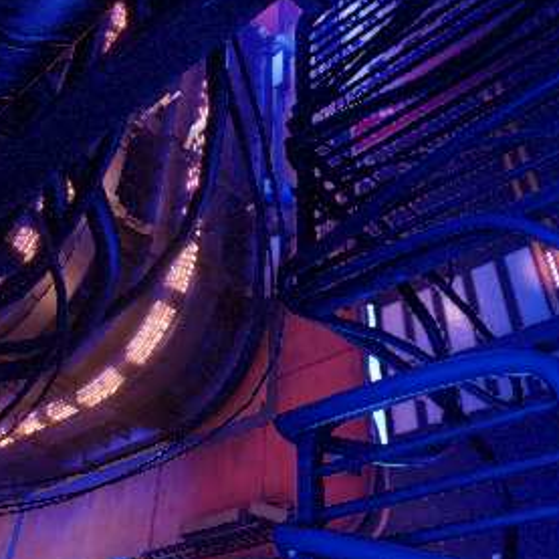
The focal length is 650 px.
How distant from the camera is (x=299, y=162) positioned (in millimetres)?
4252

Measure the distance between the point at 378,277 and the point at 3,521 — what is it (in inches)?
1234

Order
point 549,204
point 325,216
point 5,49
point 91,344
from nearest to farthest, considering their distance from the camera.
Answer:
1. point 5,49
2. point 549,204
3. point 325,216
4. point 91,344

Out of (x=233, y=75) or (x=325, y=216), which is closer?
(x=325, y=216)

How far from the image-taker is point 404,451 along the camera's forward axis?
2.90 m

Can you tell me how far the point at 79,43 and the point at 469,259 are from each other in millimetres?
16975

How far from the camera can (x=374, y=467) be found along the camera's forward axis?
60.3 ft

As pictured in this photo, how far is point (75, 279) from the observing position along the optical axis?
62.3ft

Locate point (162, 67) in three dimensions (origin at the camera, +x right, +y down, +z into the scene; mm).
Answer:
(-430, -778, 2239)

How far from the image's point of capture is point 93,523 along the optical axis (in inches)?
1016

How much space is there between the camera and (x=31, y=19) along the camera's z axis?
8.14 feet

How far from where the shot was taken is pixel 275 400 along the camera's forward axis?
2185 cm

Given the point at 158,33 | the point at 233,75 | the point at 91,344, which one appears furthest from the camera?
the point at 233,75

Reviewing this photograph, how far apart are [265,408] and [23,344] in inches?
624

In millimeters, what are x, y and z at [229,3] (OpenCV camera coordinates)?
(-170, -925, 2009)

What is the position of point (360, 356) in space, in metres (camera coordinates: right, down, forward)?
(2.37, 2.03, 20.20)

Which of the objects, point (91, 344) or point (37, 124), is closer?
point (37, 124)

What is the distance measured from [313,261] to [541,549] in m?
13.6

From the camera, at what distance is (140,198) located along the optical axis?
22.1 m

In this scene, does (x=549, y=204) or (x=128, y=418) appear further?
(x=128, y=418)

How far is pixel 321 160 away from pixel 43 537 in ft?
89.8

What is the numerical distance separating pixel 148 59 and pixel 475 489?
16.0m

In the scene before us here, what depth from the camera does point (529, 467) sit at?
2.51 meters
